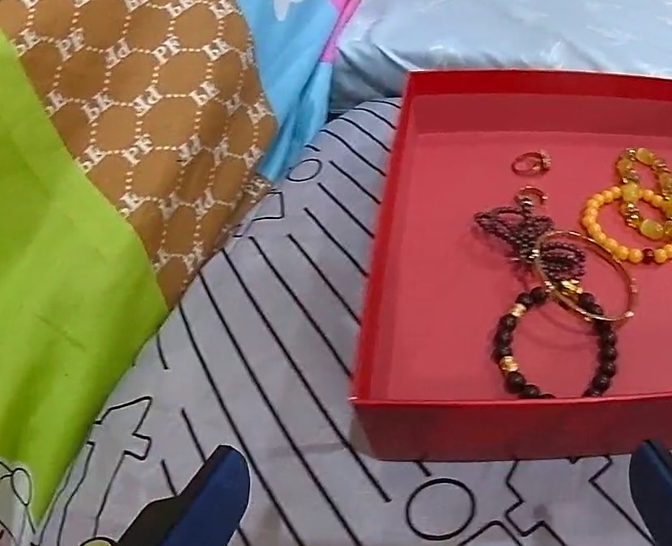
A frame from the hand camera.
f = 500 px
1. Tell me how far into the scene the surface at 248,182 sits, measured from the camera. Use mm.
337 millimeters
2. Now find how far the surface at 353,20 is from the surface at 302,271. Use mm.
287 millimeters
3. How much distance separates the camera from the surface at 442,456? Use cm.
17.5 centimeters
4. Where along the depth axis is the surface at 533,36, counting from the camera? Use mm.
350 millimeters
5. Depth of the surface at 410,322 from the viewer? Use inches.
9.0 inches
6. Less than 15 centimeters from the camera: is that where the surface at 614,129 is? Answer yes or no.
no
